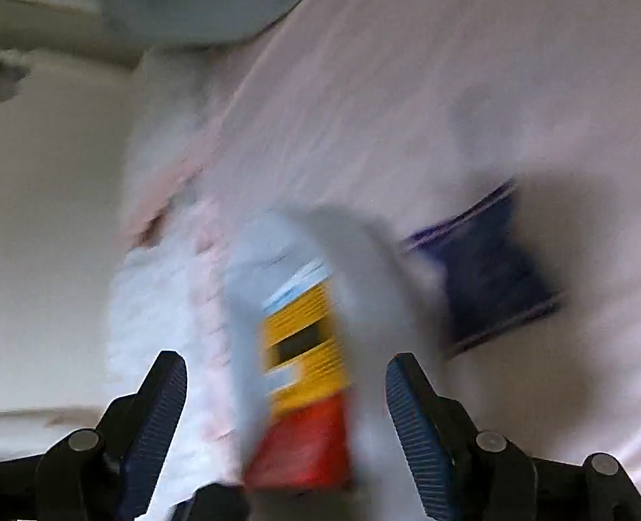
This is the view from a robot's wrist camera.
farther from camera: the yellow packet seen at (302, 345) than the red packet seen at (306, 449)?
yes
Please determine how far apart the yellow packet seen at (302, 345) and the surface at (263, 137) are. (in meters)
Approximately 0.360 m.
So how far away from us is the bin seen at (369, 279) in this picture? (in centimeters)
I'd estimate 21.5 cm.
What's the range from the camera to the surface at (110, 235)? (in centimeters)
I'd say 90.0 cm.
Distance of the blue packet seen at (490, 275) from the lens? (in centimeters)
It's roughly 23.8 cm from the lens.
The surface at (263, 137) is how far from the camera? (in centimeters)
Around 54.0 cm.
